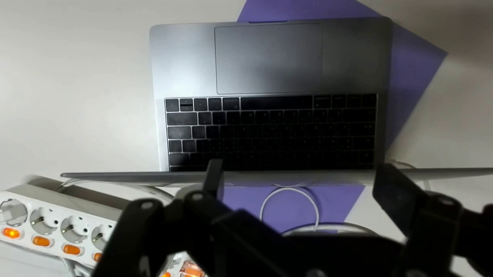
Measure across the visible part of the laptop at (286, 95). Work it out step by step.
True size ≈ 30.4 cm
Opposite edges: (155, 99), (387, 93)
Size in the image = √((387 − 155)² + (99 − 93)²) = 232 px
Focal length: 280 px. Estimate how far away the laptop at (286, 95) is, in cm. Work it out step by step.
Depth = focal length × true size ÷ size in the image = 280 × 30.4 ÷ 232 = 36.7 cm
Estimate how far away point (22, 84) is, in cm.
39.0
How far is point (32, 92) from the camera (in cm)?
39.1
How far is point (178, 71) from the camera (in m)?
0.371
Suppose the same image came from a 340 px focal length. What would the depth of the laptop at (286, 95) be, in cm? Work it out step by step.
Depth = focal length × true size ÷ size in the image = 340 × 30.4 ÷ 232 = 44.6 cm
